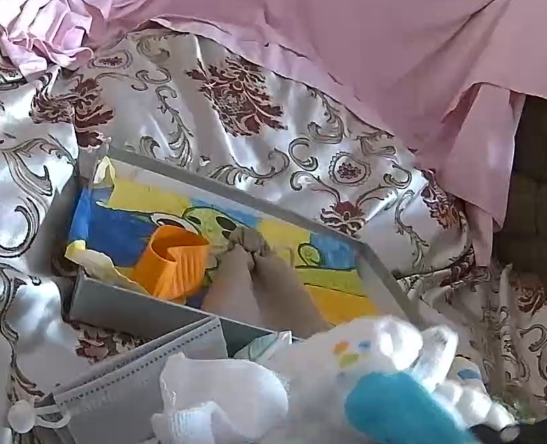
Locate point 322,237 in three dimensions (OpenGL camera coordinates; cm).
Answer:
(6.1, -1.8, -62.6)

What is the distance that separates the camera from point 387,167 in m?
0.744

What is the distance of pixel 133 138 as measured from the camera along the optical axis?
1.812ft

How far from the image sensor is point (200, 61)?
0.748 metres

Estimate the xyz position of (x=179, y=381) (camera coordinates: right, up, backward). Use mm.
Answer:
(-29, -50, -150)

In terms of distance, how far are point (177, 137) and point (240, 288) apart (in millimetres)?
266

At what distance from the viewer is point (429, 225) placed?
748 millimetres

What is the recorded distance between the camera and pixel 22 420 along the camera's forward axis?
7.22 inches

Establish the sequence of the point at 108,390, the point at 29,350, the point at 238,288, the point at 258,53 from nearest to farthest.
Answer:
the point at 108,390 → the point at 29,350 → the point at 238,288 → the point at 258,53

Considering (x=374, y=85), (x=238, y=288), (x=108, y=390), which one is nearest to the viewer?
(x=108, y=390)

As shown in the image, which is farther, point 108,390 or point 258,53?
point 258,53

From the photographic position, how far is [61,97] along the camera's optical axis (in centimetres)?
60.9

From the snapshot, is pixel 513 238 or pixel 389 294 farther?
pixel 513 238

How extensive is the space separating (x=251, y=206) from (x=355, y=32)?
649 millimetres

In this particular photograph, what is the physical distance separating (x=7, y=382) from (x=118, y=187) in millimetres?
319

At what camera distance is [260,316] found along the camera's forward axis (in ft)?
1.276

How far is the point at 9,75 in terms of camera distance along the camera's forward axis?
517 mm

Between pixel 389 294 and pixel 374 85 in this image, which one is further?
pixel 374 85

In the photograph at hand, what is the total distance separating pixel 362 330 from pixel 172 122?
18.25 inches

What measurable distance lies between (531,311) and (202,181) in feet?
1.720

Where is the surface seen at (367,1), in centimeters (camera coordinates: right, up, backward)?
(22.0, 50.2, -103.8)

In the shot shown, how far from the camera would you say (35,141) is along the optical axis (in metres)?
0.389

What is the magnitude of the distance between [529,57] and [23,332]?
990 mm
